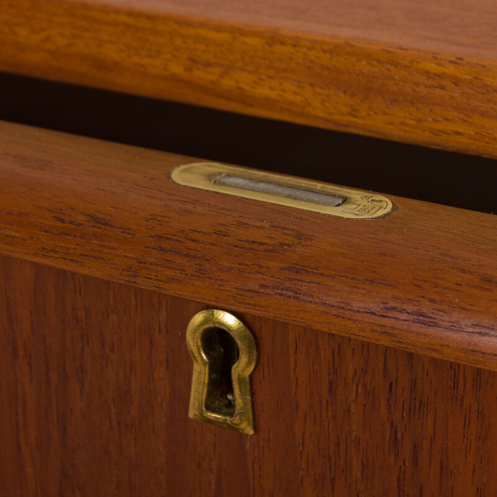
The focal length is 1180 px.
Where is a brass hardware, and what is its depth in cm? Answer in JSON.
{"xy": [282, 190], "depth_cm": 22.0}
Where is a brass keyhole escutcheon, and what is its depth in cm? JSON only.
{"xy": [221, 369], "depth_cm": 21.9}
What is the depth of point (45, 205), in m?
0.213
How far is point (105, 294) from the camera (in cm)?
22.0
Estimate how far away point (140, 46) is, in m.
0.234
